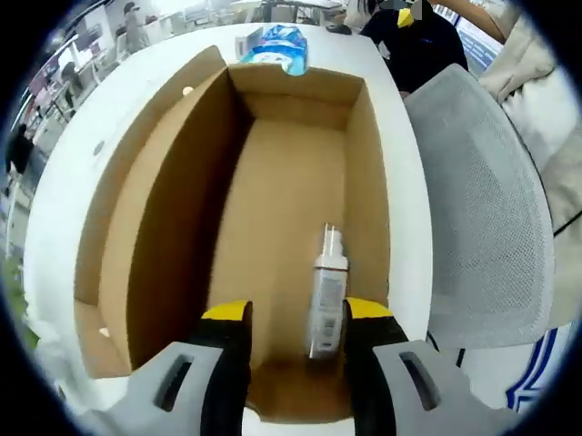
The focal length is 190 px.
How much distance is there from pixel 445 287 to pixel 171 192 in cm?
32.4

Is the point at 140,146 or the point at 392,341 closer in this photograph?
the point at 392,341

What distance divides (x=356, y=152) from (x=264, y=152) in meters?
0.107

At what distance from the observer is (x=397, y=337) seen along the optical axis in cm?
6.2

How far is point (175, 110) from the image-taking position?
7.40 inches

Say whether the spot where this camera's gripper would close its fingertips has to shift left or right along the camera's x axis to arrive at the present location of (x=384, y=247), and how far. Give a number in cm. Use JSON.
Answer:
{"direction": "right", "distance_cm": 5.4}

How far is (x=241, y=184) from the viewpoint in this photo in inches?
7.86

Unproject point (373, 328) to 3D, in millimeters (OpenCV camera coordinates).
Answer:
(35, 52, 73)

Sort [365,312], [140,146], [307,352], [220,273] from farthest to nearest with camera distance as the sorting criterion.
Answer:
[140,146] → [220,273] → [307,352] → [365,312]

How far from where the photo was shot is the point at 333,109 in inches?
8.11

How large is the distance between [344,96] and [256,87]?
10.1 centimetres

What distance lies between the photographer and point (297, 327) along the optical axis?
156mm

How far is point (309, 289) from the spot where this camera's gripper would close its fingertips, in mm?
50

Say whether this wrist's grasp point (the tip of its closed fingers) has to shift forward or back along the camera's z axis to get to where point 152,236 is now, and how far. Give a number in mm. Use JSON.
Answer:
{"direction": "back", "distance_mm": 21}

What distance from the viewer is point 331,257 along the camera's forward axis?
15.6 cm

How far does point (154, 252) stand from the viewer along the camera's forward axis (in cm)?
10.5

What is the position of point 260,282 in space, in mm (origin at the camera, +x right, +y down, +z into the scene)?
(-35, 62, 168)

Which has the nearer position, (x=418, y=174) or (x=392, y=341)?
(x=392, y=341)

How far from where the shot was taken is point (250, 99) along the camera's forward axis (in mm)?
199

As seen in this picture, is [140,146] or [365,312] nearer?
[365,312]

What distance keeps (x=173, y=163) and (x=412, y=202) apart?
260 mm

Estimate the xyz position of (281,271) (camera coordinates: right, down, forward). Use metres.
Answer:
(-0.016, 0.051, 0.173)

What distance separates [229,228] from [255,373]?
0.149 m

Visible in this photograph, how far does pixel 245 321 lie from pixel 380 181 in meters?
0.120

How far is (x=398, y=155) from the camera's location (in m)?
0.240

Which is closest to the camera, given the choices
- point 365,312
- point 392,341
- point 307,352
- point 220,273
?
point 392,341

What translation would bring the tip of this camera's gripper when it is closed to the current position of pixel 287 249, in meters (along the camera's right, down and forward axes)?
(-0.007, -0.019, 0.056)
